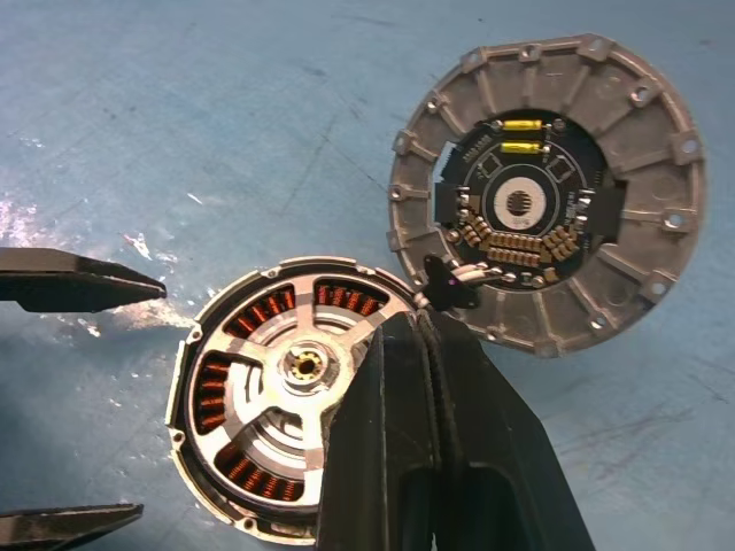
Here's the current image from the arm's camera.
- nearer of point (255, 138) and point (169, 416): point (169, 416)
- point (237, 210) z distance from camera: 21.9cm
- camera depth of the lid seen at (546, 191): 13.3cm
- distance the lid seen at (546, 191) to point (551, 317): 3.7cm
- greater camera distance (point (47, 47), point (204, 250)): point (47, 47)
